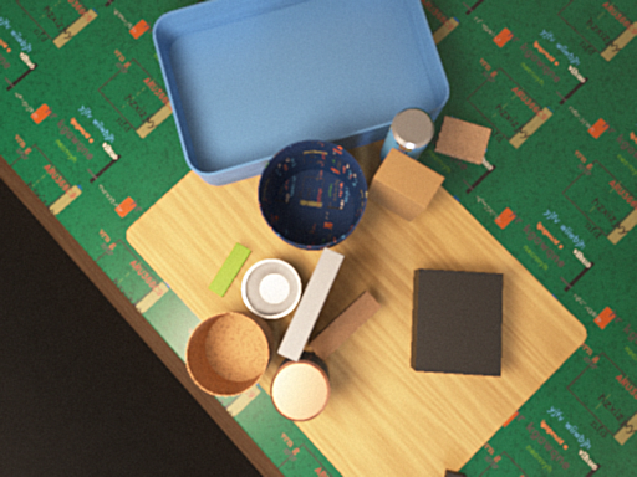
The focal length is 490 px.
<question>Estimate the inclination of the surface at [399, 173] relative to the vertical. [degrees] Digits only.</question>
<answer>90</answer>
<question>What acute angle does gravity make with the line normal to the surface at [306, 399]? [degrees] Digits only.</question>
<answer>0</answer>
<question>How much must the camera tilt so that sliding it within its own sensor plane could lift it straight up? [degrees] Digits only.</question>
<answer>83</answer>
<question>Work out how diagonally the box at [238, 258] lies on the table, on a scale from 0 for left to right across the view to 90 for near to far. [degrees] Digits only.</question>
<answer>59</answer>
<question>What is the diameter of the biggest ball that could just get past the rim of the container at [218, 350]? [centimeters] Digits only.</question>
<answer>10</answer>
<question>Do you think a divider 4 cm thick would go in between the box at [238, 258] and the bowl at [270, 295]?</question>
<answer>No</answer>
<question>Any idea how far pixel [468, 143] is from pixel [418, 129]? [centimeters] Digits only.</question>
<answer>16</answer>
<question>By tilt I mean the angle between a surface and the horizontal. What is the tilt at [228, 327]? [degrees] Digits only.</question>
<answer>0</answer>
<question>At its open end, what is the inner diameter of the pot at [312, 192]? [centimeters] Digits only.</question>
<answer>13</answer>
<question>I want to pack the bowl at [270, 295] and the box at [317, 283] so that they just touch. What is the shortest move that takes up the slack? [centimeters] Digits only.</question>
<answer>1</answer>
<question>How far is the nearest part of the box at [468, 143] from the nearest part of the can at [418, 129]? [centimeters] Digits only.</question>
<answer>3</answer>
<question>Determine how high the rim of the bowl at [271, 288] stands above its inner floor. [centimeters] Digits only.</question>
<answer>4</answer>
